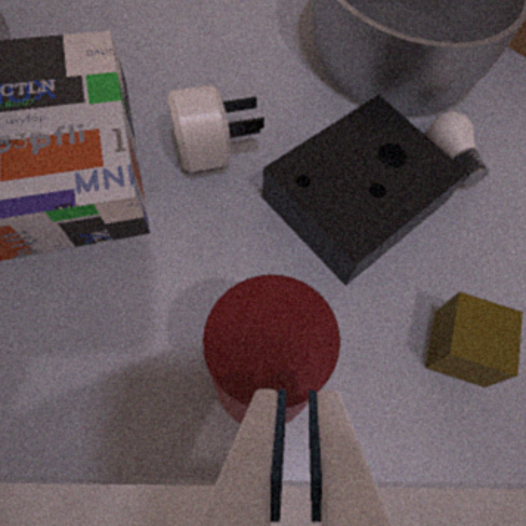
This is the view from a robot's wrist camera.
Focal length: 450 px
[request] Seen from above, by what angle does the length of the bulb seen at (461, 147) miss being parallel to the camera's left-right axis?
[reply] about 73°
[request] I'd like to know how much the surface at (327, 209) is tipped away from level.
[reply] about 0°
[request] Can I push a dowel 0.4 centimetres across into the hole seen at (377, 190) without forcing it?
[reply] yes
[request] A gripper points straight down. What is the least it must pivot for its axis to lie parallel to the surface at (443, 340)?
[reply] about 0°
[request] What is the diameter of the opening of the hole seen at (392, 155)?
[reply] about 1.4 centimetres
